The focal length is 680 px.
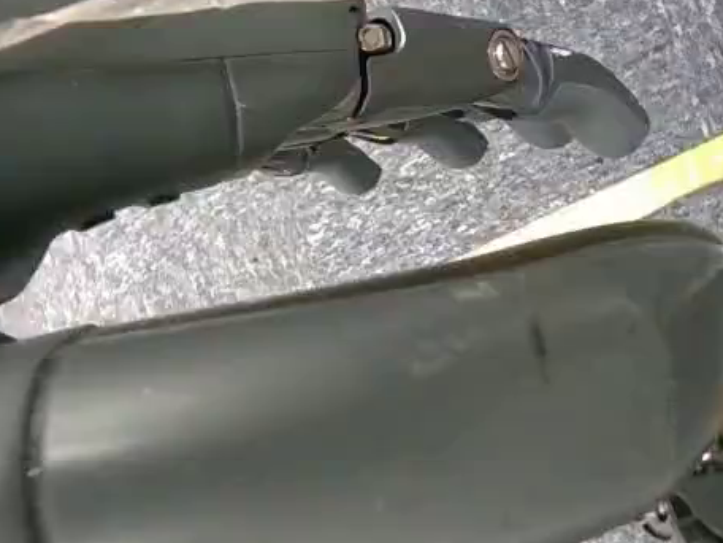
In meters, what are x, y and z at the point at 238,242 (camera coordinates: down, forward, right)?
(-0.037, 0.919, -0.157)

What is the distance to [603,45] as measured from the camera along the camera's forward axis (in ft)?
2.071

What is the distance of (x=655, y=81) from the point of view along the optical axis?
60.3cm

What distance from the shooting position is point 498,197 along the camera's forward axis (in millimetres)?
697

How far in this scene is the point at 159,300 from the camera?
1018mm

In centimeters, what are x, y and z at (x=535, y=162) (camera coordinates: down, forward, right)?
(-10.9, 67.3, 17.5)

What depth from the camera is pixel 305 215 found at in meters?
0.851

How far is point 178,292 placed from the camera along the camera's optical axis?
0.993 metres

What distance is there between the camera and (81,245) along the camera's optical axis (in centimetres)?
112.5

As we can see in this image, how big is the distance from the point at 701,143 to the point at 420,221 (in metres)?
0.299

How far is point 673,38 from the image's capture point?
0.594 m

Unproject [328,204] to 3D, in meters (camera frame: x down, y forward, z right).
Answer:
(-0.080, 0.830, -0.036)

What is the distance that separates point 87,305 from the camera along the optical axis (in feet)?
3.669
